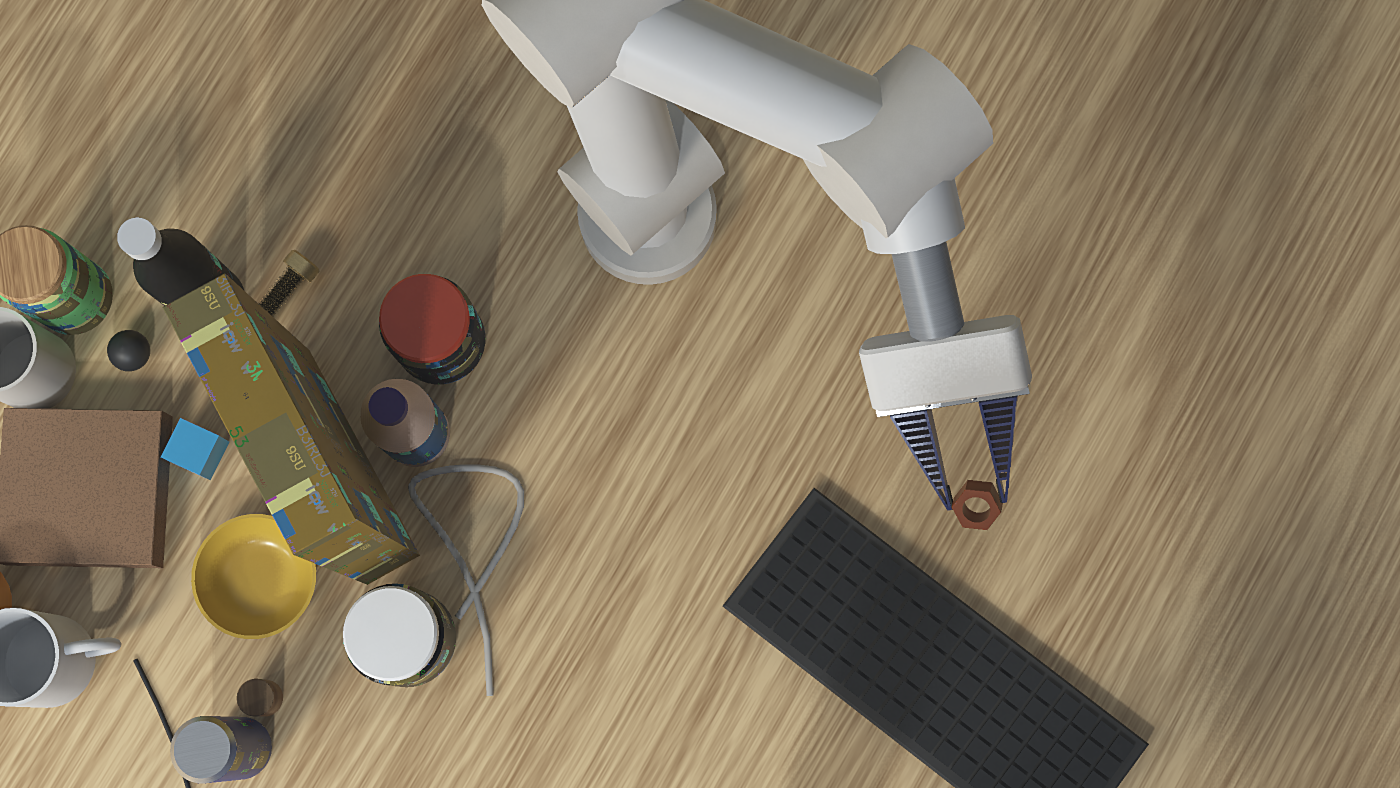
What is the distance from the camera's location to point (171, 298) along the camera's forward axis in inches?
64.73

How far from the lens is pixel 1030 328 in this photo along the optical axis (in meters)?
1.772

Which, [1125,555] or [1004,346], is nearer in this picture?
[1004,346]

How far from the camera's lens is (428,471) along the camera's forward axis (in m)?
1.752

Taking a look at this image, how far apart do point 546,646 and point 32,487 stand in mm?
463

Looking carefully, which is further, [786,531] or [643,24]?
[786,531]

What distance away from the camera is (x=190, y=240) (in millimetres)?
1642

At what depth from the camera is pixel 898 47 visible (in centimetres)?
181.6

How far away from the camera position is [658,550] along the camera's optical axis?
1743 mm

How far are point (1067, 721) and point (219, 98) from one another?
93.5 cm

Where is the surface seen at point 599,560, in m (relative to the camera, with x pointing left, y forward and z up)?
(0.088, 1.743, -0.145)

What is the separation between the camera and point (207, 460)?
5.664 ft

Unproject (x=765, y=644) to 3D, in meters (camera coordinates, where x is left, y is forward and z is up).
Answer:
(-0.057, 1.729, -0.217)

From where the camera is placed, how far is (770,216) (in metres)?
1.792

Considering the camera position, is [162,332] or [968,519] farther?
[162,332]

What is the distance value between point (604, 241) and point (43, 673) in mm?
613

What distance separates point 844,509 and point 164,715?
0.614 meters
